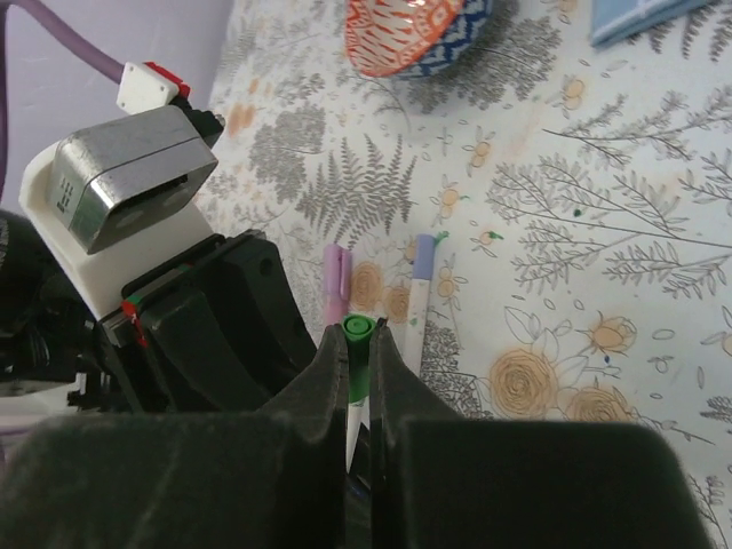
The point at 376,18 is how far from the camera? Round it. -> 0.32 meters.
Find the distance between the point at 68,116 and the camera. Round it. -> 0.61 meters.
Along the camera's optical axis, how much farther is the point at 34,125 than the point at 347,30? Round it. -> 0.27 meters.
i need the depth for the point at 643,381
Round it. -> 0.20 meters.
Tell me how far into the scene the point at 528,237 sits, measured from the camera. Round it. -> 0.25 meters.
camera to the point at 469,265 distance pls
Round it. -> 0.28 meters.
